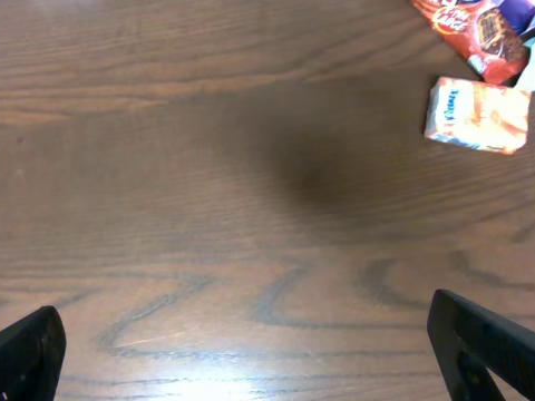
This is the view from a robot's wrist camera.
[INFO] gripper aim correction toward the small orange tissue packet: 20 cm to the right, then 1 cm up
[INFO] TCP approach distance the small orange tissue packet: 23 cm
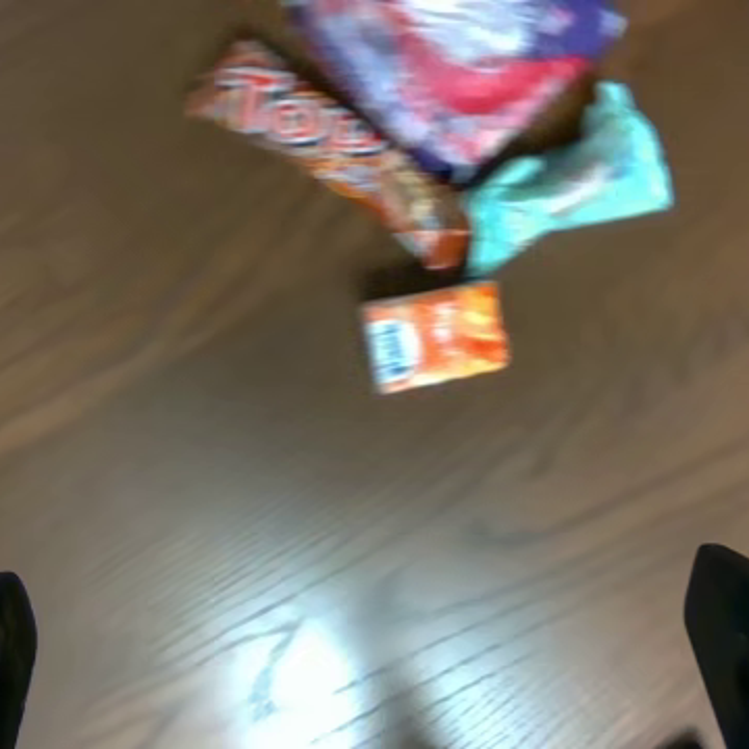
[INFO] gripper aim correction toward the teal packet at <593, 184>: 13 cm to the right, then 1 cm up
[INFO] TCP approach distance the teal packet at <593, 184>: 30 cm
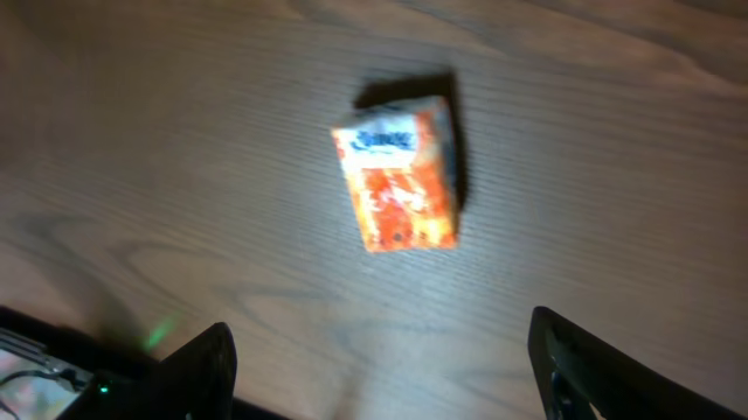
[INFO] gripper aim correction toward the small orange tissue packet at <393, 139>: 1 cm to the right, then 3 cm up
[INFO] TCP approach distance the small orange tissue packet: 10 cm
